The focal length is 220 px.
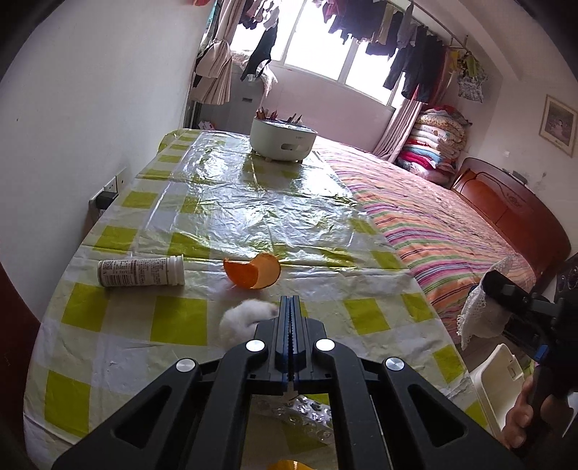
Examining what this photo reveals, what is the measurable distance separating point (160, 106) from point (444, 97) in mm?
3399

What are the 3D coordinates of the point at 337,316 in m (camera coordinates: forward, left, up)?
(0.253, -0.057, -0.085)

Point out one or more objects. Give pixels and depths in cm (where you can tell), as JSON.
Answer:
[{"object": "white fuzzy plush", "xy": [246, 320]}, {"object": "checkered counter", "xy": [181, 318], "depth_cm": 19.1}, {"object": "orange peel", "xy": [253, 272], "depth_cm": 23.8}, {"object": "pill bottle", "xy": [141, 271], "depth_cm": 18.5}]

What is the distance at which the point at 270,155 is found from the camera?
24.61 inches

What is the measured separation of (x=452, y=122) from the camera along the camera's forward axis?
70.31 inches

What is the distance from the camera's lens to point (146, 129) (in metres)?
0.679

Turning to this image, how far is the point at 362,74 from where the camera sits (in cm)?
205.3

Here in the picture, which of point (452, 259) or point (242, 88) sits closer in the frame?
point (452, 259)

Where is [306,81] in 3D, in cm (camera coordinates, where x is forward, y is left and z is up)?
(202.6, -18.8, 186.5)

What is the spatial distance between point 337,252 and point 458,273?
14.13 inches

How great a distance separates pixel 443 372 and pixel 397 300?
0.448 feet

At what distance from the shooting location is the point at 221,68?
1.110 metres

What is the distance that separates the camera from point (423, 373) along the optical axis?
0.206 meters

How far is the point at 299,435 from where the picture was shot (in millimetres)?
133

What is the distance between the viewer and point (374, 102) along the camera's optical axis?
228.0 cm

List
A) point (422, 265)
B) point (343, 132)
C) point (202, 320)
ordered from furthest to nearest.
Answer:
point (343, 132)
point (422, 265)
point (202, 320)

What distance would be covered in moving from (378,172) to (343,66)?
6.658 ft

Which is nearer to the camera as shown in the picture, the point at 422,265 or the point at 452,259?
the point at 422,265
